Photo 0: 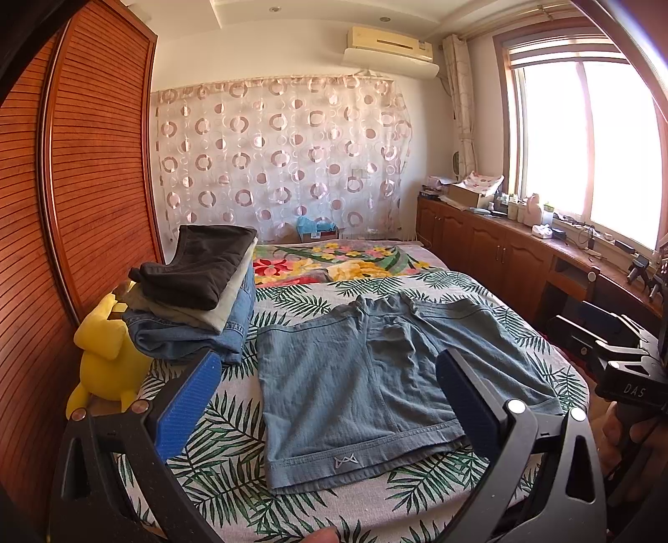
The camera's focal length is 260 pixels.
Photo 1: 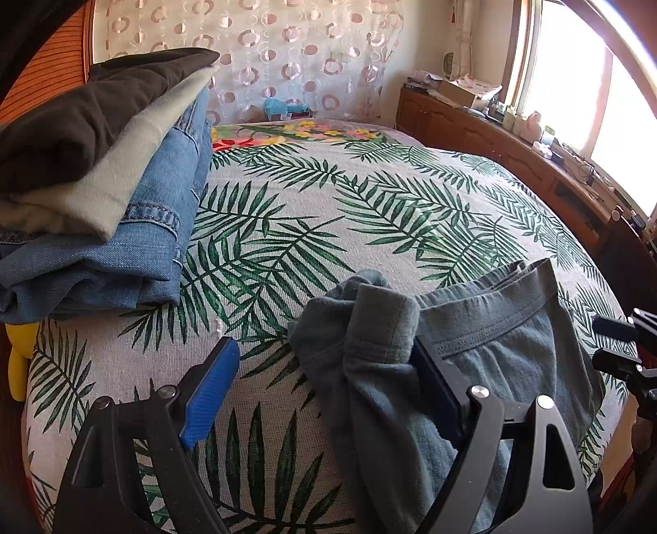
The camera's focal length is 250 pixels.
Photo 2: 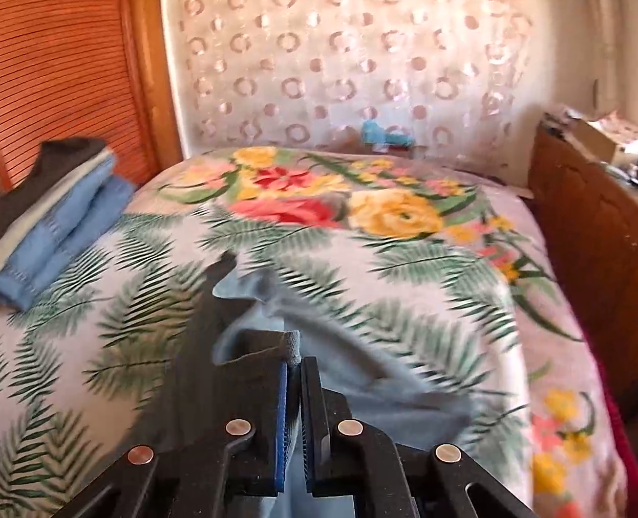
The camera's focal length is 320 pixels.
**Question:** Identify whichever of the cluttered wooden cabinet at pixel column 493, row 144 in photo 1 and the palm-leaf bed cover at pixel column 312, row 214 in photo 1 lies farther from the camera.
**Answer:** cluttered wooden cabinet

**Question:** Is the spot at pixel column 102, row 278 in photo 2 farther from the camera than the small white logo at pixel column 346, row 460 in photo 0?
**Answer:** Yes.

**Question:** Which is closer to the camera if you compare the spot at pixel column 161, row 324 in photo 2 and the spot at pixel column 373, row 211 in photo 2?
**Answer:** spot at pixel column 161, row 324 in photo 2

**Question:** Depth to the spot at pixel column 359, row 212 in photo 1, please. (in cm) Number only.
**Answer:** 20.9

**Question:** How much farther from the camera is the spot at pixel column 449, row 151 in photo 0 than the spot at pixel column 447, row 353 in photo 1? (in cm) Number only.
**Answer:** 190.2

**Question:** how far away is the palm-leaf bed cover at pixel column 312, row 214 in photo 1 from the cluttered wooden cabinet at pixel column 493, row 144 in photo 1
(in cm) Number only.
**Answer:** 150.6

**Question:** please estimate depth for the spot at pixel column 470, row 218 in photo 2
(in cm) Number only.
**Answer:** 94.1

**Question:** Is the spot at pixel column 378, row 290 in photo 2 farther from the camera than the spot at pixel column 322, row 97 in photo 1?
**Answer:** No.

